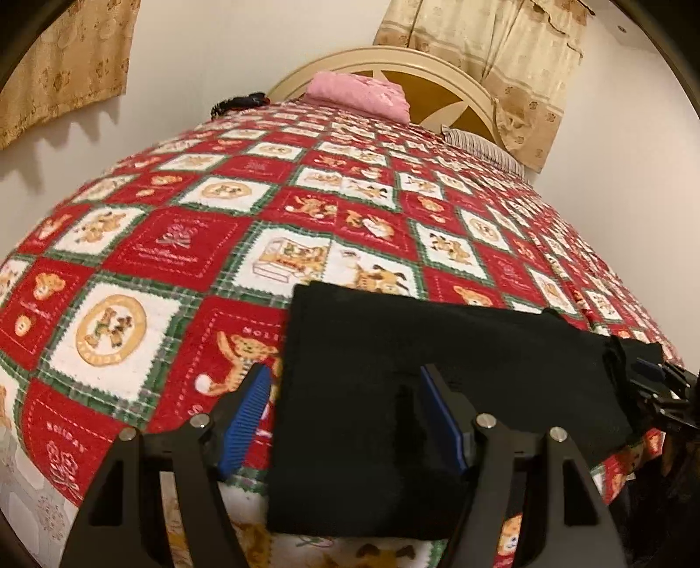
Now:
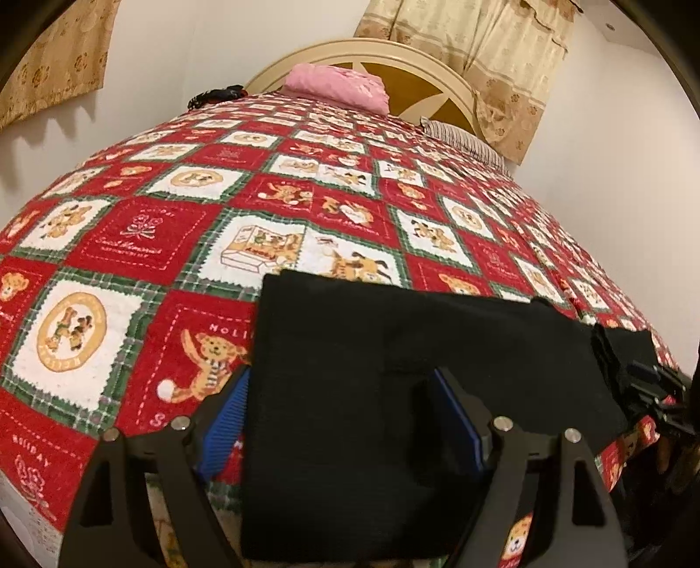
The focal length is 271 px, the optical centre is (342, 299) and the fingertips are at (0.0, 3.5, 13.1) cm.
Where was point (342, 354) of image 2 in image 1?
[360, 359]
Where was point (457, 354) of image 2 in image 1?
[463, 360]
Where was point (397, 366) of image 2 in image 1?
[408, 373]
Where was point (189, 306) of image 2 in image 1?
[224, 311]
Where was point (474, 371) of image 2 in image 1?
[479, 380]
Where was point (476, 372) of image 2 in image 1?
[481, 381]
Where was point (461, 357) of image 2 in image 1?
[468, 366]
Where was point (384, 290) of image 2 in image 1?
[398, 300]
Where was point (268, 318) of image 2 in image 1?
[296, 324]
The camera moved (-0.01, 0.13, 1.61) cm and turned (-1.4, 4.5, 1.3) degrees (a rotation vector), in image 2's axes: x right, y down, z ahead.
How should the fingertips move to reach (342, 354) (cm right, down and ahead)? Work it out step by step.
Same point in image 1: (360, 359)
Lens distortion: small
Without the rotation = (360, 359) rotated by (1.4, -4.5, -1.3) degrees = (340, 352)
Shift in x = 340 - 342 = -2 px, too small to triangulate
Depth: about 10.9 cm
Right of the camera = (x - centre x) * depth / focal length = (342 - 342) * 10.9 / 271 = 0.0 cm
Down from the camera = (y - centre y) * depth / focal length = (354 - 299) * 10.9 / 271 = 2.2 cm
From the fingertips = (right, down, depth) - fingertips = (0.0, 2.2, 10.9) - (0.0, 3.5, 13.1) = (0.0, -1.3, -2.2) cm
Between the fingers? maybe
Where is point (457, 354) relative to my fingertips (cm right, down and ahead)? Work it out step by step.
Same point in image 1: (463, 360)
Lens distortion: too large to triangulate
Depth: about 12.8 cm
Right of the camera: about 5.9 cm
Down from the camera: about 2.8 cm
From the fingertips = (right, down, depth) - fingertips = (5.9, 2.8, 12.8) - (0.0, 3.5, 13.1) = (5.9, -0.7, -0.3) cm
Between the fingers? no
